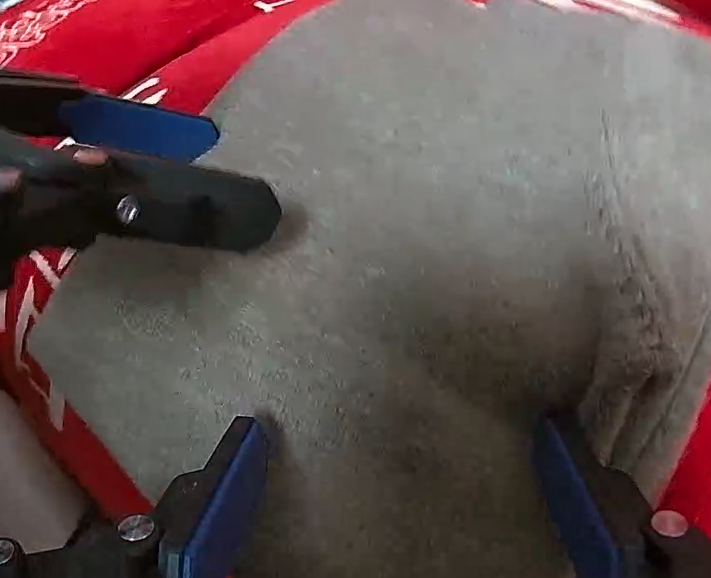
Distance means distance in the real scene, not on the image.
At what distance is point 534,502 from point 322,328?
6.6cm

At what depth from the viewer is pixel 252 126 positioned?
0.17m

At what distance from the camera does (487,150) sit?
0.14 metres

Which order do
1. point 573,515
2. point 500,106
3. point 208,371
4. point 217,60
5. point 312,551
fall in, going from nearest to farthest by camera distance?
1. point 573,515
2. point 312,551
3. point 208,371
4. point 500,106
5. point 217,60

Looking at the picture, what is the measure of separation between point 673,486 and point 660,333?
0.06 metres

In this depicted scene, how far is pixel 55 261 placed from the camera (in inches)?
9.53

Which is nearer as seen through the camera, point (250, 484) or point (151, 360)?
point (250, 484)

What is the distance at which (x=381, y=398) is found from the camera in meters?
0.12

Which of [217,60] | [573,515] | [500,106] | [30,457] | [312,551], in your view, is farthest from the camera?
[217,60]

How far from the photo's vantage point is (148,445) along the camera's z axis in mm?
130

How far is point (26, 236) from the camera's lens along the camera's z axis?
77 millimetres

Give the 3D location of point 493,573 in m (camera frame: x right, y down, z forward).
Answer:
(0.028, 0.060, 0.092)

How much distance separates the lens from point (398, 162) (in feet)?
0.48

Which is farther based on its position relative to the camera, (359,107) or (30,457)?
(30,457)

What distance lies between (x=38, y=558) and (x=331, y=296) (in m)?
0.09

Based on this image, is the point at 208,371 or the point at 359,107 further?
the point at 359,107

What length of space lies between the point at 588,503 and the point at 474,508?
0.097ft

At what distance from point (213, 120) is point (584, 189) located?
13.7cm

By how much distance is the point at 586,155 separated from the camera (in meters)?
0.13

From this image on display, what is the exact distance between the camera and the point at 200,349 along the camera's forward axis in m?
0.14

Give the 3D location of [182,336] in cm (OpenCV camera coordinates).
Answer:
(-4.9, 1.3, 13.8)

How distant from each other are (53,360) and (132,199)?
9.1cm

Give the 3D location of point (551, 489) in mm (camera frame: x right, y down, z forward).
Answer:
(39, 41, 92)
